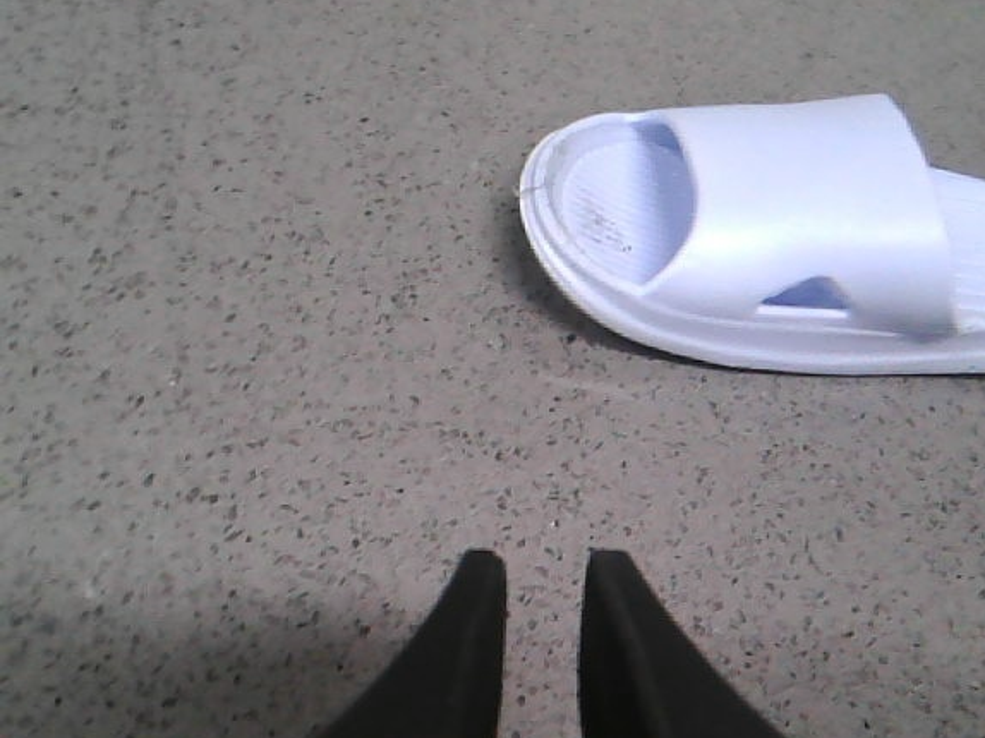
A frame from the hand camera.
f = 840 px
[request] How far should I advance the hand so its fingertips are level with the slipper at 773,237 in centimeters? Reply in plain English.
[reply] Roughly 15.1 centimeters.
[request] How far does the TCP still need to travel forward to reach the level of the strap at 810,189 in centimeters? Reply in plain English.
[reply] 16.4 centimeters along the approach axis.
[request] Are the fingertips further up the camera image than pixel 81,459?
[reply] No.
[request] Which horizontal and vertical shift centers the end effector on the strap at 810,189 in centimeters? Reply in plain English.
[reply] 8.2 centimeters to the right and 3.3 centimeters up, roughly.
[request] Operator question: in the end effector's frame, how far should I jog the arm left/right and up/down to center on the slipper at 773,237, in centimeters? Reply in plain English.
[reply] In gripper coordinates, pointing the fingers straight at the slipper at 773,237 calls for a shift of 6.9 centimeters to the right and 2.1 centimeters up.
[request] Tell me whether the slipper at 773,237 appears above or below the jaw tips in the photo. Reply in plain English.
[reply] In the photo, the slipper at 773,237 is above the jaw tips.
